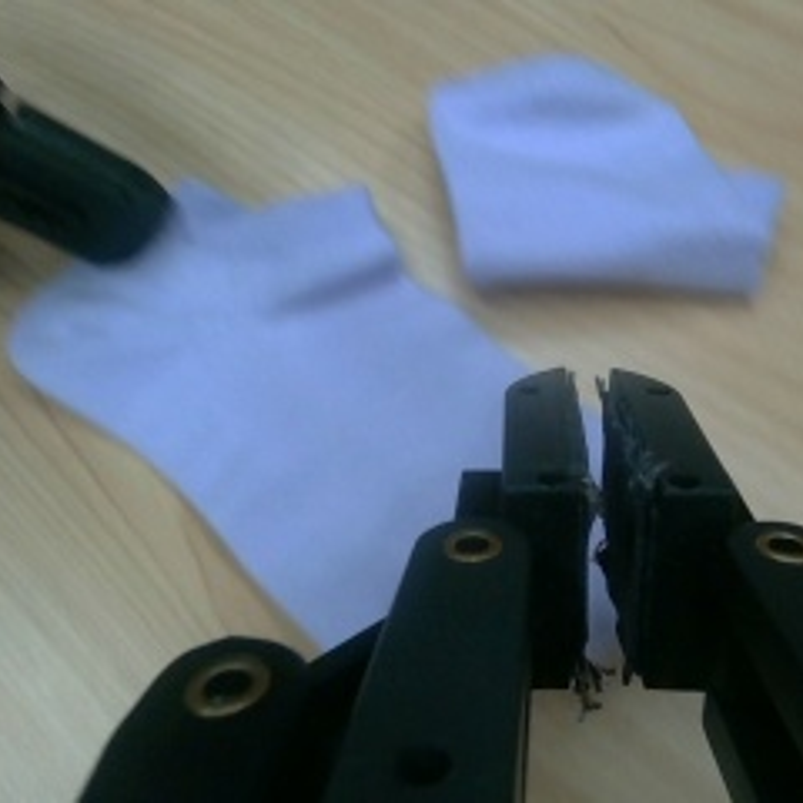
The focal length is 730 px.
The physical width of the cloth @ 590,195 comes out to 96 mm.
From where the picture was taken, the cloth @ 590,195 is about 196 mm away.
